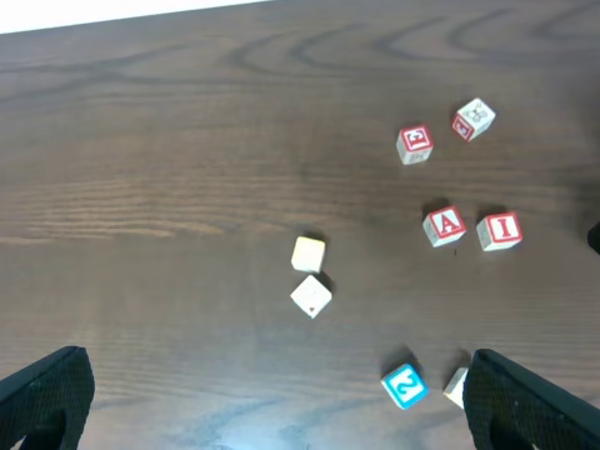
### In a top-to-bottom list of what's in the photo, would the plain pale block located at x=309, y=249 be placed after the red-bordered cube located at x=414, y=143?
yes

### Would sliding the red-bordered cube located at x=414, y=143 a little rightward in the image bring it nearer to the plain pale block located at x=309, y=249?
no

### If this photo were rotated 90 degrees counterclockwise, would the plain pale block located at x=309, y=249 be above or below the red-bordered cube located at x=414, y=143?
below

